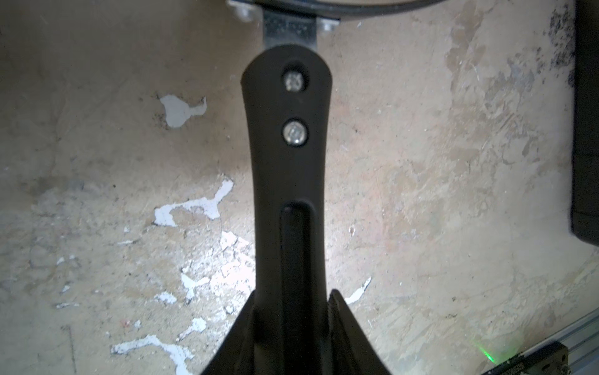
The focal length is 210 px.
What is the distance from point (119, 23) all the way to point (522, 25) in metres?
0.35

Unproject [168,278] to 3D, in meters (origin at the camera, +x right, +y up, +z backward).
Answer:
(-0.102, -0.070, -0.166)

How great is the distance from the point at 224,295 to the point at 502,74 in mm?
332

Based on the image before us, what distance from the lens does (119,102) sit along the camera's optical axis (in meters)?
0.14

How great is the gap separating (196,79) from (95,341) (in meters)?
0.20

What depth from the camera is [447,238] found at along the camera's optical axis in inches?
8.94

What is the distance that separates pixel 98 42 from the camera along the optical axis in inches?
5.24

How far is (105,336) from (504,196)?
0.40m

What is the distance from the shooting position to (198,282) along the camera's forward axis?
0.17 m

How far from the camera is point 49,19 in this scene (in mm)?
126

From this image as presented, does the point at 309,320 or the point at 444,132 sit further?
the point at 444,132

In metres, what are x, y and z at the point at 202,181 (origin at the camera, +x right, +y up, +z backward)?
(-0.072, 0.002, -0.161)

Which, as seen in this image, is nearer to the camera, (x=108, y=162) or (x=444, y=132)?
(x=108, y=162)

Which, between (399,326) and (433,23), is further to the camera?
(399,326)

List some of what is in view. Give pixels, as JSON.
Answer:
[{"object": "long black handle", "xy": [288, 162]}]

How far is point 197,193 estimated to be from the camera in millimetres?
161

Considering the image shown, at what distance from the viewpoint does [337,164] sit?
18.4 centimetres

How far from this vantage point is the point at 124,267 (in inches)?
6.20
